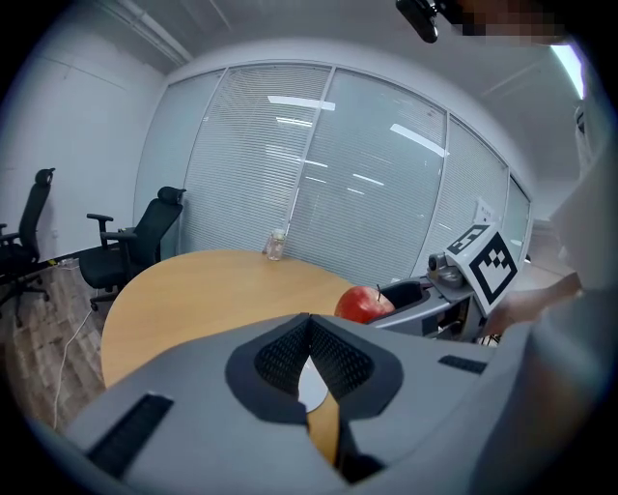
### How far is it from pixel (400,190) over to pixel (224,177)?
a. 298.4 cm
b. 139.9 cm
b

### Estimate depth: pixel (187,322).
a. 27.2 cm
b. 6.1 cm
c. 12.8 cm
d. 57.5 cm
a

### Is distance camera to pixel (311,196) smaller than 53 cm?
a. Yes
b. No
b

### What's the depth to pixel (398,236)?
a. 665.6 cm
b. 102.4 cm
c. 191.1 cm
d. 356.7 cm
b

### What depth would a depth sensor at the camera report for pixel (280,136)?
a. 95.4 cm
b. 167.0 cm
a

